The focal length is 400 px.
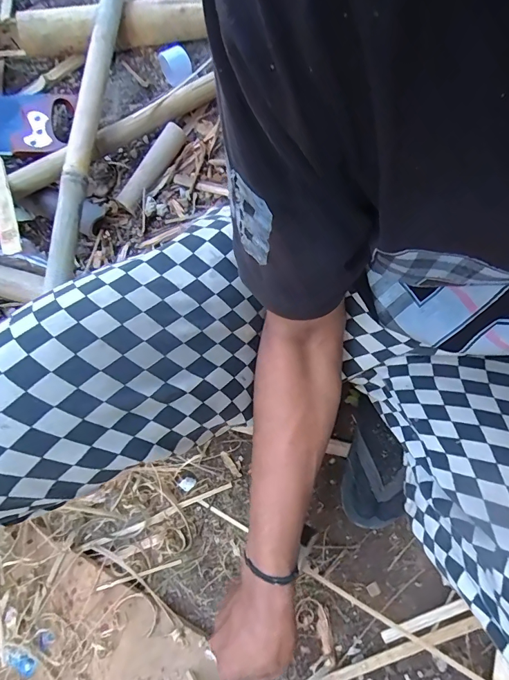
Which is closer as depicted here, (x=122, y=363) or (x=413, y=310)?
(x=122, y=363)

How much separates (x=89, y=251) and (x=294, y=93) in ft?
2.132

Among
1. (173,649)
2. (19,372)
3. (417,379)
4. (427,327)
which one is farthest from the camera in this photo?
(173,649)

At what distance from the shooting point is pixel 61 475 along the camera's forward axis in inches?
11.63

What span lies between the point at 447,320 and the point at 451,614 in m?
0.447

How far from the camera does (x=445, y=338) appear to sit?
13.19 inches

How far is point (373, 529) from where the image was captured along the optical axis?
577 mm

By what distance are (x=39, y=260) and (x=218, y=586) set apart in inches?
24.07

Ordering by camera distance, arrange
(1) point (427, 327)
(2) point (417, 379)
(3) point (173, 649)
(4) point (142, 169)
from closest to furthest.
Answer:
(1) point (427, 327)
(2) point (417, 379)
(3) point (173, 649)
(4) point (142, 169)

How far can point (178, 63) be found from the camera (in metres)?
0.790

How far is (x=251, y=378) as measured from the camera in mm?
392

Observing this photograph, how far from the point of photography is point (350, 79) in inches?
6.28

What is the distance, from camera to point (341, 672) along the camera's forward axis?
0.537 m

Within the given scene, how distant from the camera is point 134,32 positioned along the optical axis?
2.567 feet

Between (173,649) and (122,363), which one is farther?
(173,649)

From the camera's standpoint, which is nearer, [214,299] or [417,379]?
[214,299]

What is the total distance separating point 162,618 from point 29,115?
82.7 centimetres

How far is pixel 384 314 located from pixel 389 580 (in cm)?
42.0

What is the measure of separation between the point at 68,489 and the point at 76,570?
0.337 metres

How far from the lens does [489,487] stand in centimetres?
32.9

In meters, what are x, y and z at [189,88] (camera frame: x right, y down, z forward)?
(-0.121, -0.470, 0.751)

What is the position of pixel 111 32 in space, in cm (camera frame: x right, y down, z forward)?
(-26.8, -57.5, 75.0)

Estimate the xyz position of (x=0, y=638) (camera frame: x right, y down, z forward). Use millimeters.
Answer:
(-332, 389, 523)
